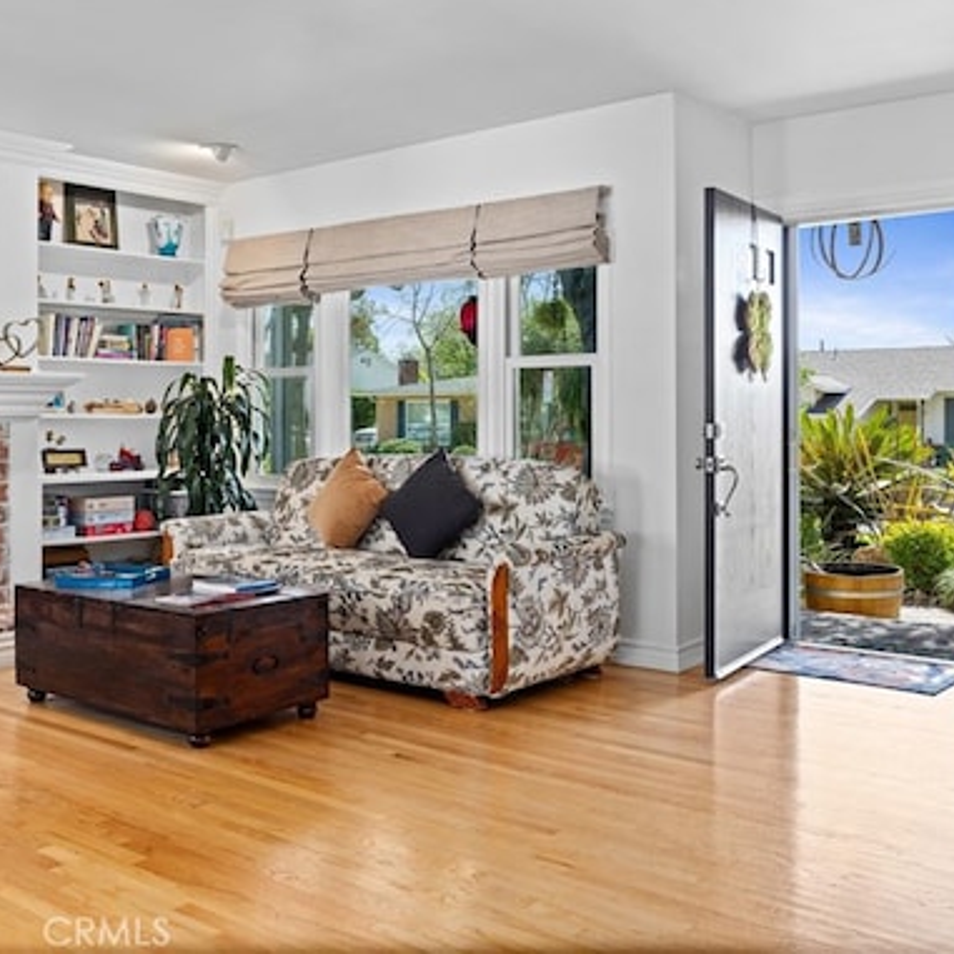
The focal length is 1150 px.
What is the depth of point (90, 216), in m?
6.379
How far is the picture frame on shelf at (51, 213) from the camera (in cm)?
618.4
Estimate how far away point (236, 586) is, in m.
4.277
